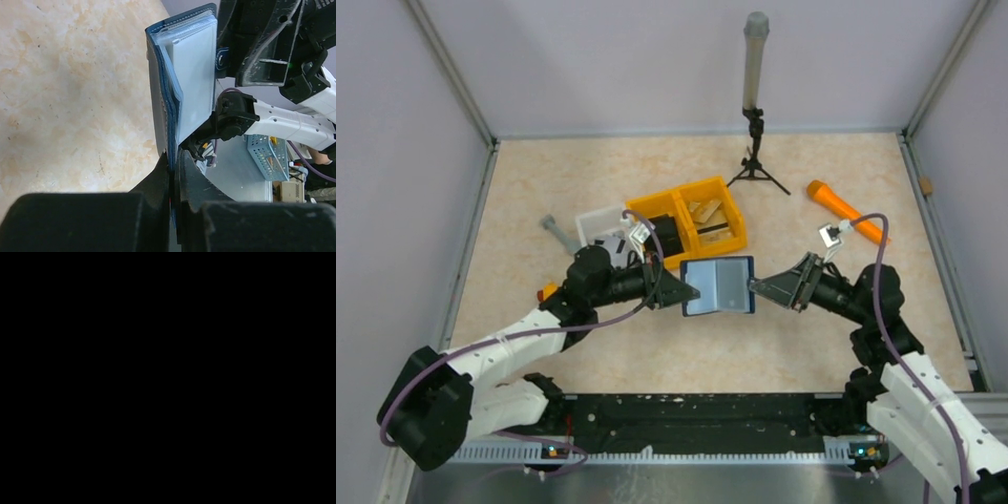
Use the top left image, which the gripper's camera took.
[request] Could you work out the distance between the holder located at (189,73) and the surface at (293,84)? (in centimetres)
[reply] 23.8 centimetres.
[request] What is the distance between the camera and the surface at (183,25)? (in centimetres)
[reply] 15.3 centimetres.
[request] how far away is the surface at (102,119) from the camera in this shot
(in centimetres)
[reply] 34.6 centimetres.
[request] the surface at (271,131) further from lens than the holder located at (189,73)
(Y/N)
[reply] Y.
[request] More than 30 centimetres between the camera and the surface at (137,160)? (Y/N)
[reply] Y.
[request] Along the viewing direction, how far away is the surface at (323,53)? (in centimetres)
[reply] 30.4 centimetres.
